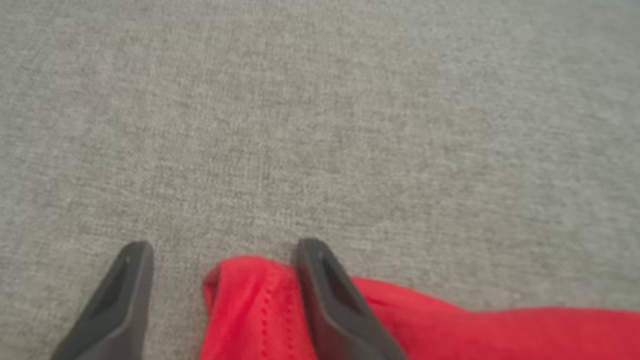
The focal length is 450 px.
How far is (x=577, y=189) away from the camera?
0.451ft

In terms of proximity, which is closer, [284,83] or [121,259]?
[121,259]

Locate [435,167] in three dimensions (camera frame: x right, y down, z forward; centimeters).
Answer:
(3.1, -0.3, 12.9)

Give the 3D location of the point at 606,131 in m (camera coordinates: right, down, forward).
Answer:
(0.089, -0.015, 0.157)

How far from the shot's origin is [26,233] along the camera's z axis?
8.9 centimetres

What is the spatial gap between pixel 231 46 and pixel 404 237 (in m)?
0.08

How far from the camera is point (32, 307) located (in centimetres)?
8.0

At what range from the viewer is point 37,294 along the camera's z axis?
0.267 feet

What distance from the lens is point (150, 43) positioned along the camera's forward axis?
0.445 ft

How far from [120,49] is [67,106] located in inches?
1.11

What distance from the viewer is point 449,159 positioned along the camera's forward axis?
0.435 feet

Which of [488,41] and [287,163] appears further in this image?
[488,41]

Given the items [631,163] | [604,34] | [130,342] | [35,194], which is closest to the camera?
[130,342]

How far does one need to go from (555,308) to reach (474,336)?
0.96 inches

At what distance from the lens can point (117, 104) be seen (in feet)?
0.38

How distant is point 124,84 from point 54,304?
6.8 centimetres

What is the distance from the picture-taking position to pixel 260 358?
0.08m

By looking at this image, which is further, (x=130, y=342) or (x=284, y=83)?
(x=284, y=83)

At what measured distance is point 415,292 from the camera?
104 millimetres

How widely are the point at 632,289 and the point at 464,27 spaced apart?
10.4cm

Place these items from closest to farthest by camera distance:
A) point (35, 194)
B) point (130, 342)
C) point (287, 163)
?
point (130, 342)
point (35, 194)
point (287, 163)

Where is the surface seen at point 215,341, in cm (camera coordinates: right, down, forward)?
(-2.0, 3.2, 8.4)

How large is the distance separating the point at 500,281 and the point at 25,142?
121 mm
